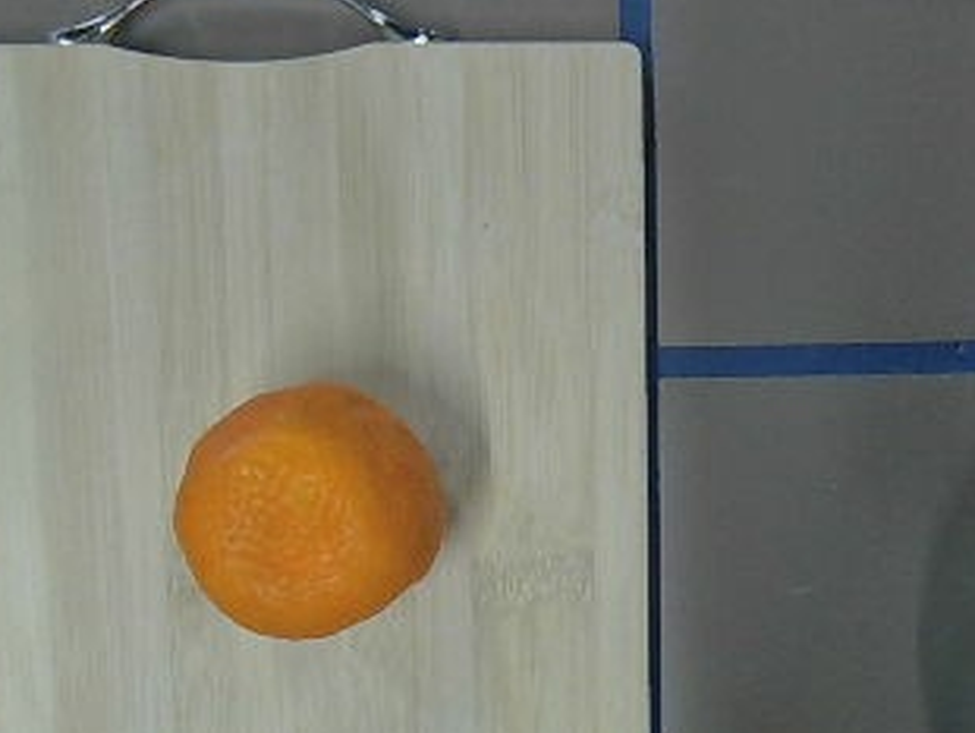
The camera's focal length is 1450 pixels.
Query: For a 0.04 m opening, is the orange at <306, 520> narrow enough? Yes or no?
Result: No
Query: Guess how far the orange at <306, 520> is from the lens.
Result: Looks like 39.1 cm.
